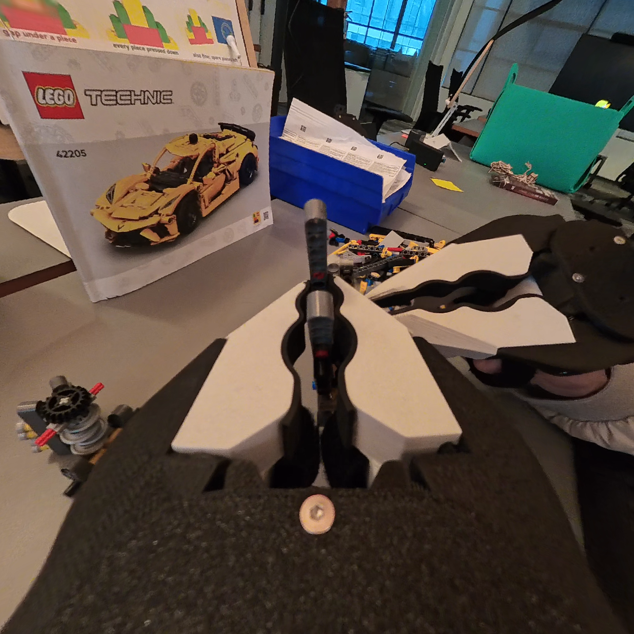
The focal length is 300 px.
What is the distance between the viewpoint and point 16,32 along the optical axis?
21.1 centimetres

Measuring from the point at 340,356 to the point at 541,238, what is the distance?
13.9 centimetres

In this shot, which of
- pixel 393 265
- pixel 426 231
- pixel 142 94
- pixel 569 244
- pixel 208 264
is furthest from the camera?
pixel 426 231

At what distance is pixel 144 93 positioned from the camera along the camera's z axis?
24.0 cm

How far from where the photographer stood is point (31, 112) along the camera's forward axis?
19.4cm

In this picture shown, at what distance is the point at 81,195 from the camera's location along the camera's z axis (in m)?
0.24

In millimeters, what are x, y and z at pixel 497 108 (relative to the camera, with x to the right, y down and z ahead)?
(676, -779, 1064)

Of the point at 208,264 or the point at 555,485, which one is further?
the point at 208,264

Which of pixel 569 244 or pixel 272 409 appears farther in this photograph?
pixel 569 244

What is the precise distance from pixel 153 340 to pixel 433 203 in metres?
0.68

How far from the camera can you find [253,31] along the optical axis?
381.8 cm

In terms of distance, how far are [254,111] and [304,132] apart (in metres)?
0.28

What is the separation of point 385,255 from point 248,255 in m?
0.19

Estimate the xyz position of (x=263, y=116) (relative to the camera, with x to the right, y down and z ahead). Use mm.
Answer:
(-68, -255, 369)

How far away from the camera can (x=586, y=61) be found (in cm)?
395.3

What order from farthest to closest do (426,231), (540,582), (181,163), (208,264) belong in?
(426,231)
(208,264)
(181,163)
(540,582)

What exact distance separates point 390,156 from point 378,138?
708mm

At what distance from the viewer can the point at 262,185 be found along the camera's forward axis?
1.388ft

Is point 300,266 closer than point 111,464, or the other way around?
point 111,464

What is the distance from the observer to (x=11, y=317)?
0.26 meters

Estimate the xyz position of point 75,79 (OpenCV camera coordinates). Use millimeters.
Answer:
(-164, -163, 201)

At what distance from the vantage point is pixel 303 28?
109.6cm

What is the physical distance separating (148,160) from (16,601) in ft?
0.99
